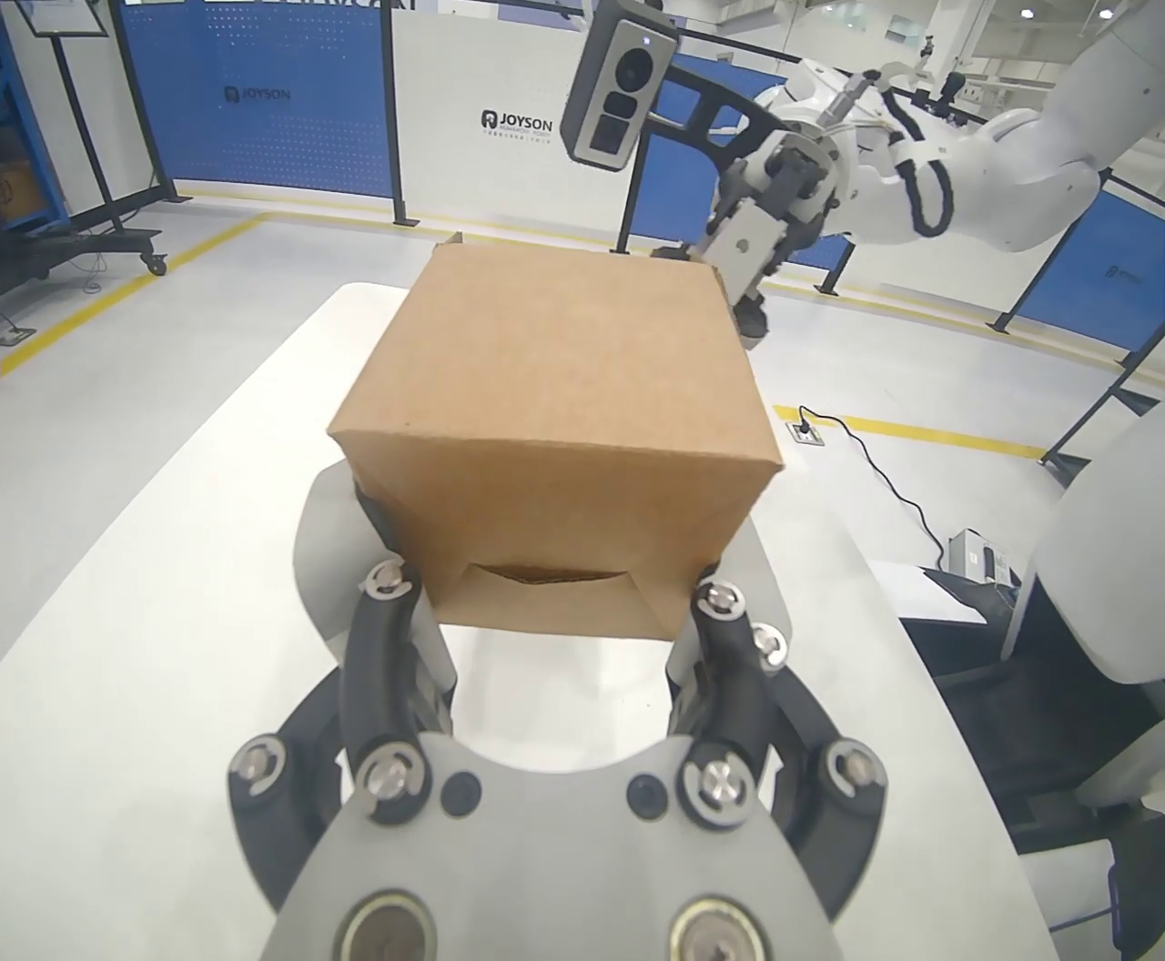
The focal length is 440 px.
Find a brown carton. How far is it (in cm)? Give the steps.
Position in the image: (556, 425)
Endpoints: (335, 416), (780, 466)
Size in pixels = sqrt((780 - 335)^2 + (466 - 416)^2) = 448 px
Physical size: about 8.0 cm
Depth = focal length * physical size / size in pixels = 440 * 8.0 / 448 = 7.9 cm
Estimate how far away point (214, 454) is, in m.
0.344
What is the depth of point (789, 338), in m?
2.292
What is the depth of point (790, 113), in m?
0.237
